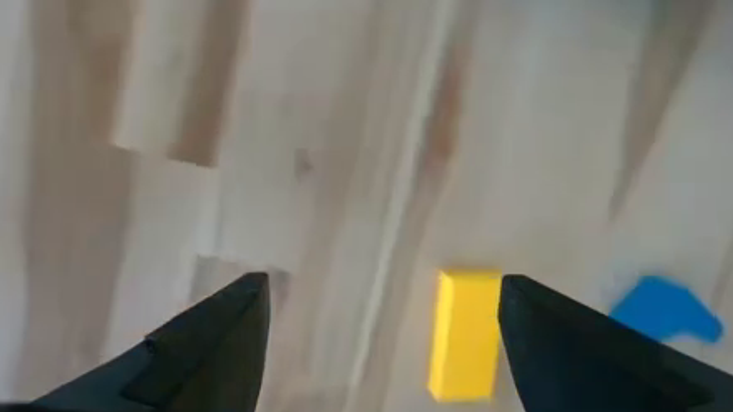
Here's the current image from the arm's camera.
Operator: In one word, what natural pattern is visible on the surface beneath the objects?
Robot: Woodgrain
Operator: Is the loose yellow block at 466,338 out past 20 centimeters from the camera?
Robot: Yes
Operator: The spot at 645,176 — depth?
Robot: ~27.3 centimeters
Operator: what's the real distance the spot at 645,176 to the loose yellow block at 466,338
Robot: ~12.2 centimeters
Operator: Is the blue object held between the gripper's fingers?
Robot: No, the blue object is not between the fingers.
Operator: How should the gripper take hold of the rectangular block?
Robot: Grasp it by its long sides.
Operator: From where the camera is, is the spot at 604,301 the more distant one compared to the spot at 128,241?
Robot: Yes
